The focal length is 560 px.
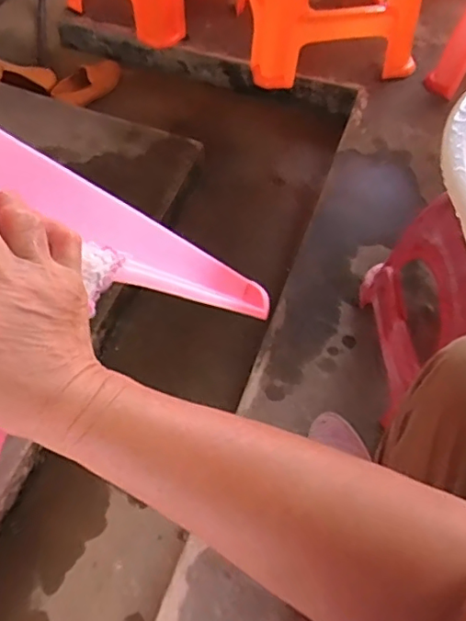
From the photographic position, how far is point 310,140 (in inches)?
54.43

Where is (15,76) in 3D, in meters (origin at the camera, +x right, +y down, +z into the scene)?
(-0.581, -0.624, 1.397)

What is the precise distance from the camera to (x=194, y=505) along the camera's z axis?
310 millimetres

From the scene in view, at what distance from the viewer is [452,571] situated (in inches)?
11.03

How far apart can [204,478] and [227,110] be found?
1.25 meters

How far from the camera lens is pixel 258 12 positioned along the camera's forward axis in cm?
132.0

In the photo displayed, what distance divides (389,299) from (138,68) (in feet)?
3.44

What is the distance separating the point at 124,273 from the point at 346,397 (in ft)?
1.99

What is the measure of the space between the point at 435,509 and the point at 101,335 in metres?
0.80

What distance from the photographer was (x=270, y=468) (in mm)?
313

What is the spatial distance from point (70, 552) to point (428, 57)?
4.808 ft

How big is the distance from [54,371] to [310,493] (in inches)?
5.99

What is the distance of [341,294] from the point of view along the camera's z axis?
41.05 inches

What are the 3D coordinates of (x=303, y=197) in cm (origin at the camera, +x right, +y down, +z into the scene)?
(16.9, -27.4, 134.2)

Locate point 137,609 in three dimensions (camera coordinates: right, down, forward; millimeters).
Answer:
(-147, 449, 883)

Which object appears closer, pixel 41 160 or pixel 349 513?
pixel 349 513

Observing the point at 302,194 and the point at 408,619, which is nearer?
the point at 408,619

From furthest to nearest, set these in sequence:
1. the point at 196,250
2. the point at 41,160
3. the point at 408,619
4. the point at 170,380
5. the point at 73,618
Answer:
1. the point at 170,380
2. the point at 73,618
3. the point at 196,250
4. the point at 41,160
5. the point at 408,619

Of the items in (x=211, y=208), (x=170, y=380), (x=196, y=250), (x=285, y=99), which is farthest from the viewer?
(x=285, y=99)

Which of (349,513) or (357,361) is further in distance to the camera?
(357,361)

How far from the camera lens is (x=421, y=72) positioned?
1.46 meters

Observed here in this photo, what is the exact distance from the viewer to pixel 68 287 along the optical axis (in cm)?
33.6

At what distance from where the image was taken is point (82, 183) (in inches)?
17.73
